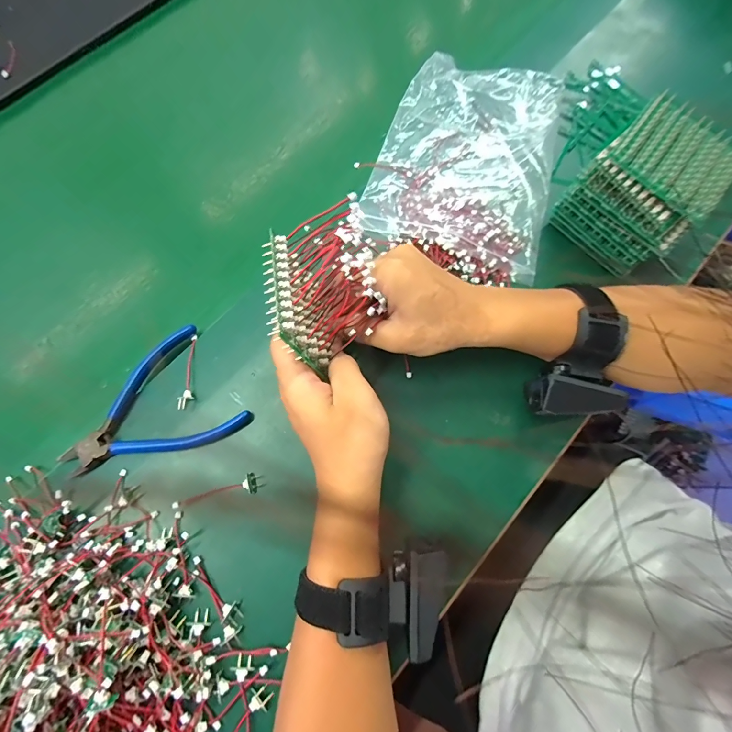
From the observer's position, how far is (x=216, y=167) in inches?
25.64

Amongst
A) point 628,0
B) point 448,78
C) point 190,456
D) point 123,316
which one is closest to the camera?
point 190,456

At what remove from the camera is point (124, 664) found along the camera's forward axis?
234 mm

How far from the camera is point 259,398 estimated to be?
0.32 meters

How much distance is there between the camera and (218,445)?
0.998 feet

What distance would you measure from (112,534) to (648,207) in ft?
1.57

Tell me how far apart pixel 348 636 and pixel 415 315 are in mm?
197

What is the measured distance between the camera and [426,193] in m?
0.36

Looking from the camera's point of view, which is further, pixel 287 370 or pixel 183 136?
pixel 183 136

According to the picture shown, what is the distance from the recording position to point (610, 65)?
1.390 ft

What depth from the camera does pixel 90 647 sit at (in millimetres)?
226

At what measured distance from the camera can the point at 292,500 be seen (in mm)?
302

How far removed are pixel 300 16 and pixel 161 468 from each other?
66.4cm

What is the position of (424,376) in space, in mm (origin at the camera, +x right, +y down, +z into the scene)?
(50, 9, 321)

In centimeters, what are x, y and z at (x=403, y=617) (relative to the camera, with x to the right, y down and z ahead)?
(2.3, 15.8, 23.6)

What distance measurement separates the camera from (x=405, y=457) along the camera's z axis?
0.30m

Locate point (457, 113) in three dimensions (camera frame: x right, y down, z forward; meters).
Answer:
(0.095, -0.264, 0.392)

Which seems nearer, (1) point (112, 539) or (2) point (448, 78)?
(1) point (112, 539)

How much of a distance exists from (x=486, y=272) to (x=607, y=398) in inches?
5.65

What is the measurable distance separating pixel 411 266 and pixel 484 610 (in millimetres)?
401

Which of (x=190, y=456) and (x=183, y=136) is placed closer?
(x=190, y=456)

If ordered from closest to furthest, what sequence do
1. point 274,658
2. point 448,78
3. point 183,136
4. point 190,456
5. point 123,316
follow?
point 274,658 < point 190,456 < point 123,316 < point 448,78 < point 183,136

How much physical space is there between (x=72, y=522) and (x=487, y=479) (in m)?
0.32
